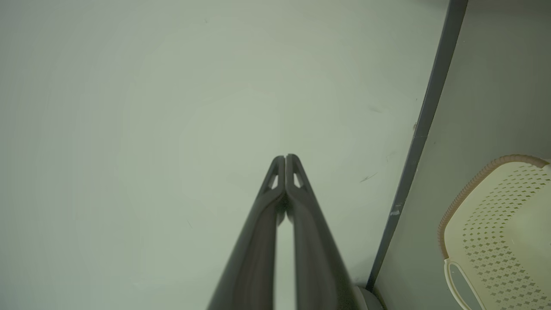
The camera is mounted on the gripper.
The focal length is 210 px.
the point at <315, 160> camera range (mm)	658
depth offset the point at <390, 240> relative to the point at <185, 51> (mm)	489
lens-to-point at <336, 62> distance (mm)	502
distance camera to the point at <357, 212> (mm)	818
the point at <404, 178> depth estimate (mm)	735
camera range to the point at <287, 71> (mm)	502
